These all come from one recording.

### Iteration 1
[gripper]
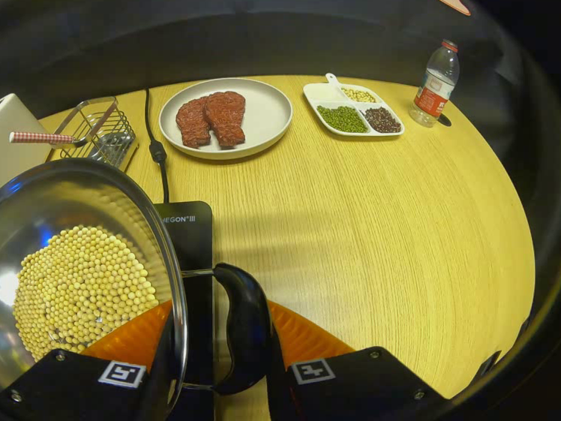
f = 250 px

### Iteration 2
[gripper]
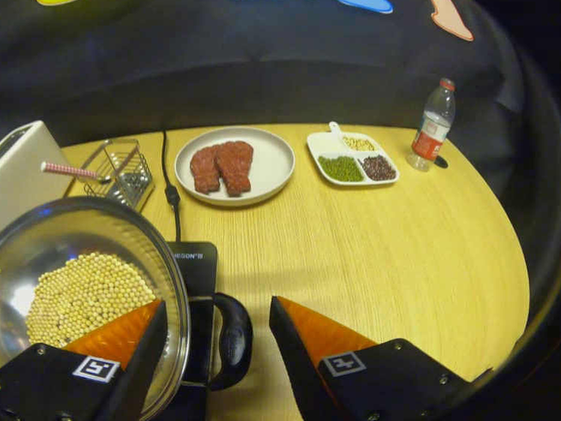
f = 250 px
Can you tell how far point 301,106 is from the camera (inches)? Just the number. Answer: 19.3
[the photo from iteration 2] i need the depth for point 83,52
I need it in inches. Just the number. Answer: 9.8
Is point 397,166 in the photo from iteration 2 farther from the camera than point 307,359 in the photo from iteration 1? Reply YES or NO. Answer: YES
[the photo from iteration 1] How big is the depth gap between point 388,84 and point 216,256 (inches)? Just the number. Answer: 9.0
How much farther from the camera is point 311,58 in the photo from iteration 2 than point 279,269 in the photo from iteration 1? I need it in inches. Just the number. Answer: 5.6
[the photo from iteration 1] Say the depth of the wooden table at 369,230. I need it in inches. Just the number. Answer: 10.9
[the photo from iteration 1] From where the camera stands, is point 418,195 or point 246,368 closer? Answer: point 246,368
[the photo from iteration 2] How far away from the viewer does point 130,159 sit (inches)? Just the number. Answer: 10.9
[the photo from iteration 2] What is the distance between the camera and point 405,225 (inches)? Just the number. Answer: 13.9
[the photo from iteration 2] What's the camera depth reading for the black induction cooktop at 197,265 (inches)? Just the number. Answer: 8.7
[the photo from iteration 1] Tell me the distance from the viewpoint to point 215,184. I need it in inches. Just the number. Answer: 11.5
